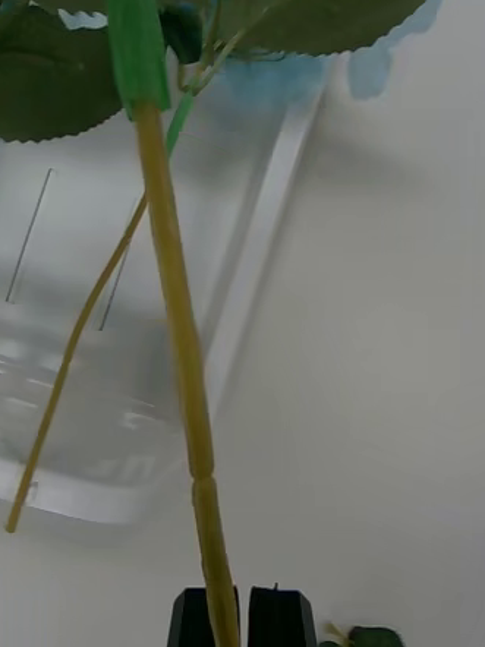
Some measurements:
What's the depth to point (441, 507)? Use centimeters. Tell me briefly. In camera coordinates, point (441, 507) has a depth of 35.6 centimeters.
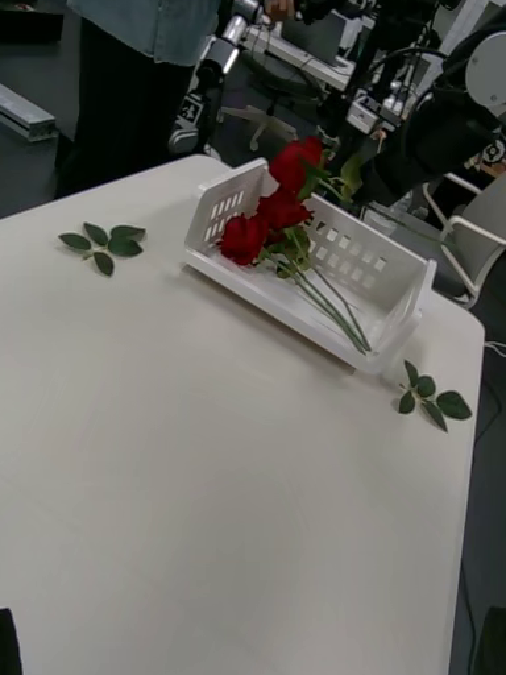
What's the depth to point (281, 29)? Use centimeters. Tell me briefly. In camera coordinates, point (281, 29) has a depth of 291.5 centimeters.
